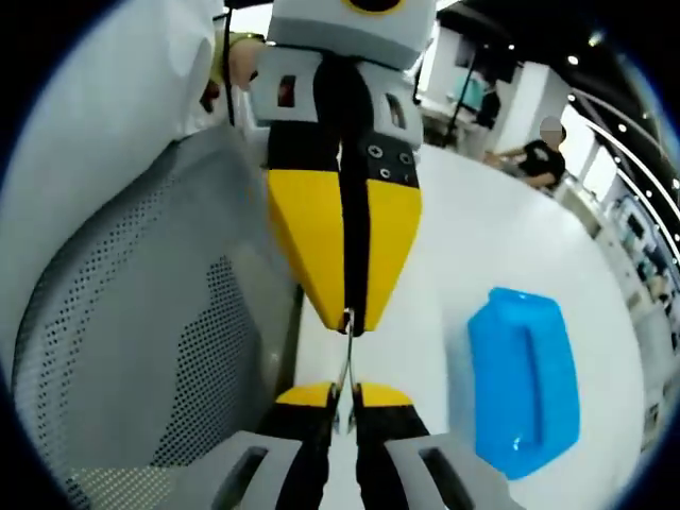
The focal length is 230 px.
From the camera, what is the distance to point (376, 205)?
0.067 m

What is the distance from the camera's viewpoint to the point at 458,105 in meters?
1.153

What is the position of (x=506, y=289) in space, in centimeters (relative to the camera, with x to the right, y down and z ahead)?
(15.4, 1.7, 17.3)

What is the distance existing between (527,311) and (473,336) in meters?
0.083

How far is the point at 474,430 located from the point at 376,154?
22.0cm

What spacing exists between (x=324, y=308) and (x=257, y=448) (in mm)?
48

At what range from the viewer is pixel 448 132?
1.440 meters

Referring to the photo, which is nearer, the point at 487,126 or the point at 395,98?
the point at 395,98

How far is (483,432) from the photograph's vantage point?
0.124 meters

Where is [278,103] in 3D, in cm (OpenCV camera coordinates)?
(-2.4, -6.2, 6.3)

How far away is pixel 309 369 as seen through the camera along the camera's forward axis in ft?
0.531

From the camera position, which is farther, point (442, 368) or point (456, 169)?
point (456, 169)

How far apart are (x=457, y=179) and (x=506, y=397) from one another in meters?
0.460

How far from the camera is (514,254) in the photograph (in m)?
0.295

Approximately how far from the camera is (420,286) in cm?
22.8

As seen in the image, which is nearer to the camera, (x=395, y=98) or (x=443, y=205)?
(x=395, y=98)

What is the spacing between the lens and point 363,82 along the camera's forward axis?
7.4 centimetres
